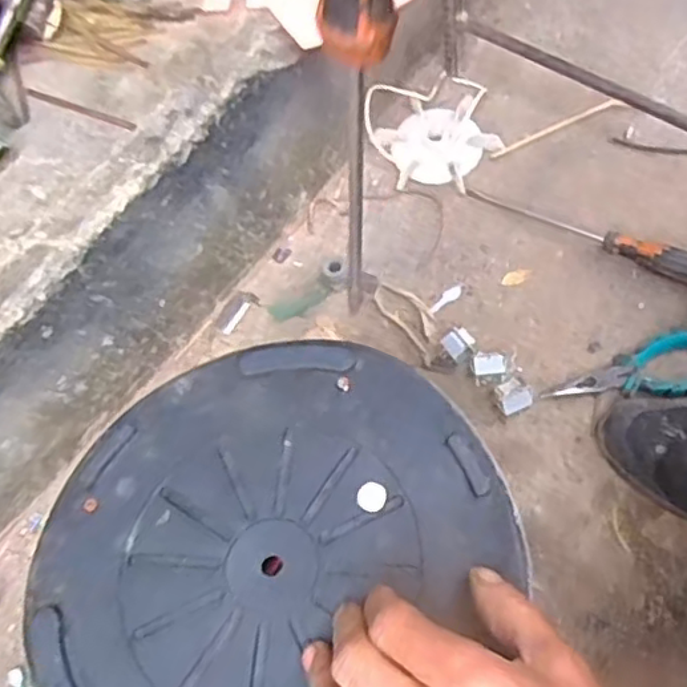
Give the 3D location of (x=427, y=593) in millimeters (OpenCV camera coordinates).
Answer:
(44, 129, 376)

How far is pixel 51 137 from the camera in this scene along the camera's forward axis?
61.0cm

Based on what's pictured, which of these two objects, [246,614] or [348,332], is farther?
[348,332]

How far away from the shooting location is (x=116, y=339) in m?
0.64

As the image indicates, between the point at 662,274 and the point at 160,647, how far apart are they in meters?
0.52

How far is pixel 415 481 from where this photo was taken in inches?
15.72

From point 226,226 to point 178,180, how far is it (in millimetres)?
80

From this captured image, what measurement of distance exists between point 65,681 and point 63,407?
0.29 m

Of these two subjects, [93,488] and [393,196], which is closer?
[93,488]

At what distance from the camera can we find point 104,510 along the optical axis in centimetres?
41.9

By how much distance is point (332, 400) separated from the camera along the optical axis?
0.43 metres

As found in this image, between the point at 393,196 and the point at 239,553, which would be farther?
the point at 393,196

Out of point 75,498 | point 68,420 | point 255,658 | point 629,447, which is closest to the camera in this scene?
point 255,658

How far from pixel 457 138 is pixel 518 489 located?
371 mm

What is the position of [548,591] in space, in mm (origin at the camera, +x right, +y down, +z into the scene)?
(163, 198, 567)

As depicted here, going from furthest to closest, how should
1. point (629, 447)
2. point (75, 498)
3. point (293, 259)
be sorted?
point (293, 259) > point (629, 447) > point (75, 498)

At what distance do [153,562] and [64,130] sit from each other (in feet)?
1.20

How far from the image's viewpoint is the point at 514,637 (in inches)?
12.76

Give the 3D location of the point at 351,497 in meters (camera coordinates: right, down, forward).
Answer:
(0.005, 0.084, 0.403)

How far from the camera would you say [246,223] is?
27.36 inches

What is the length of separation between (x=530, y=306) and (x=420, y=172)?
0.615ft

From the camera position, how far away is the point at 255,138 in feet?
2.16

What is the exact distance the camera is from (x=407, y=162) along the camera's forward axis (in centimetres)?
76.1
